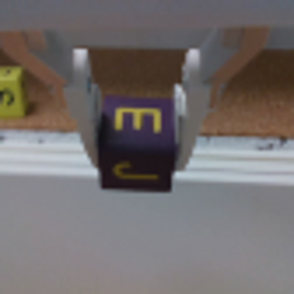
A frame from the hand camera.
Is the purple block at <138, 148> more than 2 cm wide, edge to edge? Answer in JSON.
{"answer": true}
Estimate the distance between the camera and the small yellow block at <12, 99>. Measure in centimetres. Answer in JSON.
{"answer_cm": 31.9}
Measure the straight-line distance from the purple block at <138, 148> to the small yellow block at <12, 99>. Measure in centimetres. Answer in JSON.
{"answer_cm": 18.2}
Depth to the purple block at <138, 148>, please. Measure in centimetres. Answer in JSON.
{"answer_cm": 18.3}
